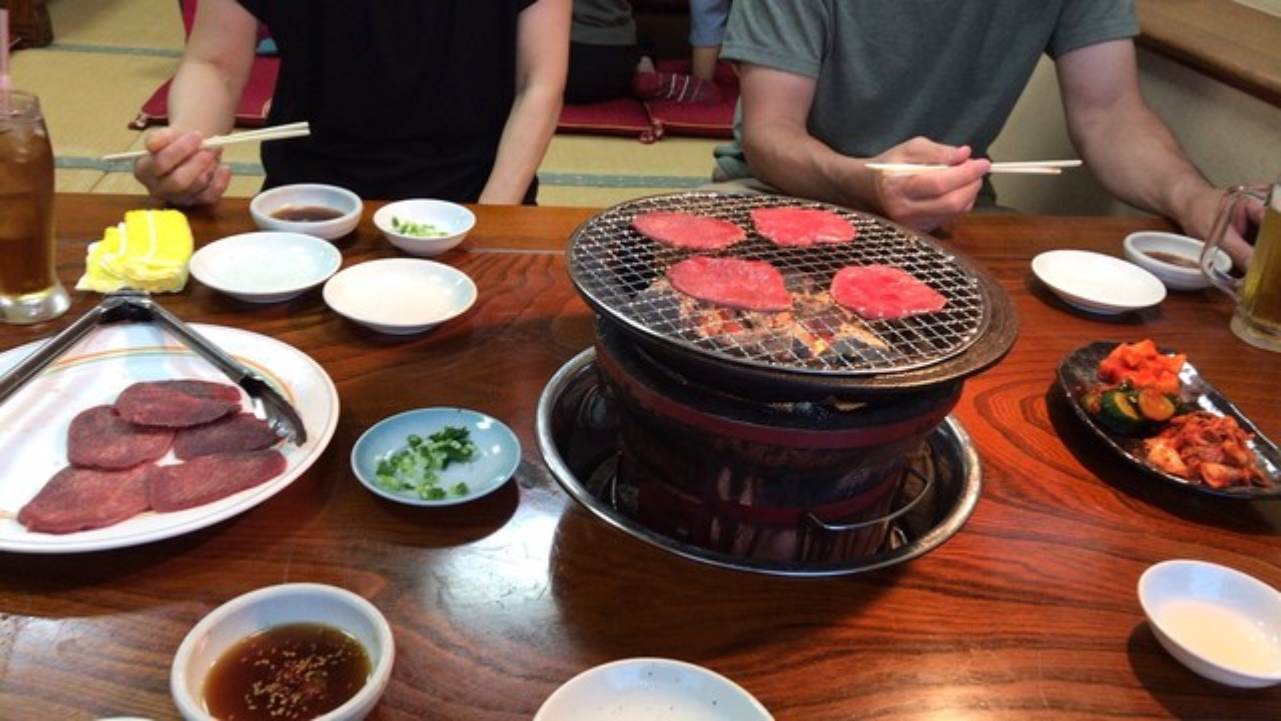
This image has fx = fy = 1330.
- What's the depth to the grill base stand? [centimetres] No need to be exact. Return JSON.
- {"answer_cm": 105}
- Is it the surface at x=111, y=481 or the disposable wooden chopstick seen at x=995, y=167 that's farther from the camera? Return JSON.
- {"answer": "disposable wooden chopstick seen at x=995, y=167"}
- Let me check the distance from the disposable wooden chopstick seen at x=995, y=167 to the grill base stand seen at x=597, y=483. [centimetres] No need to be exact. Return JSON.
- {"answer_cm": 46}
